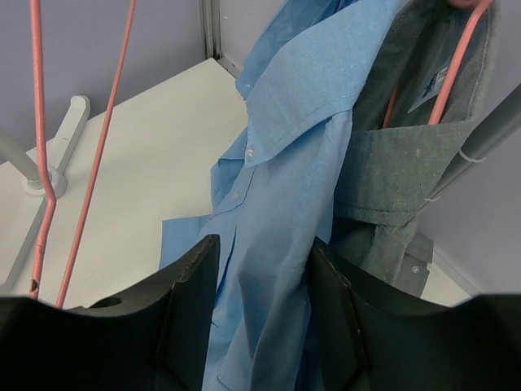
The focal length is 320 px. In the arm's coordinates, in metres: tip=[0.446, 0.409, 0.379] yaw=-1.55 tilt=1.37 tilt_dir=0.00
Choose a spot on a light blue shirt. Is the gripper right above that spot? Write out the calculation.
Light blue shirt: pixel (301, 81)
Where the gripper would land: (259, 240)
Error right in the picture ≈ 0.013 m
Error up in the picture ≈ 0.053 m
Picture right, in the arm's axes = (cos(yaw), sin(yaw)) = (cos(-1.55), sin(-1.55)) = (0.021, -1.000)
Picture up, in the arm's axes = (-sin(yaw), cos(yaw)) = (1.000, 0.021)
Move = error right * picture right + error up * picture up = 0.013 * (0.021, -1.000) + 0.053 * (1.000, 0.021) = (0.053, -0.012) m
New position = tip + move = (0.446, 0.409) + (0.053, -0.012) = (0.499, 0.397) m
Distance to move = sqrt(0.053^2 + (-0.012)^2) = 0.054 m
Lined up (within 0.02 m)? 0.054 >= 0.02, so no
